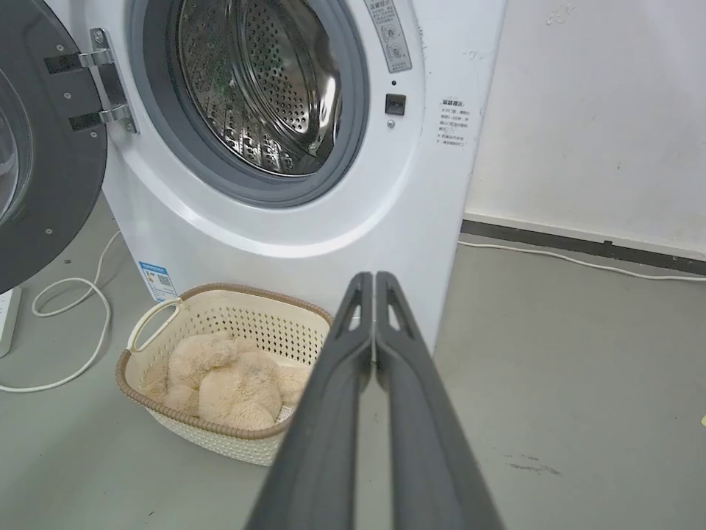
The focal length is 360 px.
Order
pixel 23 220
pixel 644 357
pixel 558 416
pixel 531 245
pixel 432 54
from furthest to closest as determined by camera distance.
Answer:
pixel 531 245 > pixel 644 357 > pixel 558 416 > pixel 23 220 > pixel 432 54

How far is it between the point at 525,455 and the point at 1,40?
893 millimetres

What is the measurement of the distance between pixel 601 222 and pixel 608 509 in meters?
0.68

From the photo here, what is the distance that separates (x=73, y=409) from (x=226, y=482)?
1.055ft

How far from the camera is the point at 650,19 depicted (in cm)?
64.8

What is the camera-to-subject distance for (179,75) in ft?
1.80

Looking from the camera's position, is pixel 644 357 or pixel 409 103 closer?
pixel 409 103

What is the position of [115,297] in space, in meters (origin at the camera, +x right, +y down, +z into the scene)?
(-0.559, 0.076, 0.863)

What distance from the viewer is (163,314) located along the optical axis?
858mm

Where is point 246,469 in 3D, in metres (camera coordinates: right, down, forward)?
(-0.163, 0.312, 0.557)

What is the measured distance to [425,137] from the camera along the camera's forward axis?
394mm

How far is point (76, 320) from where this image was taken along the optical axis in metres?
0.80

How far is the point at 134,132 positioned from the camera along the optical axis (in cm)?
55.6

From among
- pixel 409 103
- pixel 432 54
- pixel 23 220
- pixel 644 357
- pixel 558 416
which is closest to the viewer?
pixel 432 54

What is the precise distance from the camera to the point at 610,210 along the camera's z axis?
88.3 centimetres

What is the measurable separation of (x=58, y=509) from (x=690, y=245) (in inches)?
54.56

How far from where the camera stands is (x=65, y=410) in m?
0.64

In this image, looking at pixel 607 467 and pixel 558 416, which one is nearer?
pixel 607 467

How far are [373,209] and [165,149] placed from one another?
338mm

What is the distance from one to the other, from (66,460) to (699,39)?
134.6 centimetres

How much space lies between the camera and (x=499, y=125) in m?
0.86

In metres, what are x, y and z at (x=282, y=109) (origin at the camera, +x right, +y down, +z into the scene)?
(-0.157, -0.345, 0.801)

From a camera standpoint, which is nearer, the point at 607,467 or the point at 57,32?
the point at 57,32
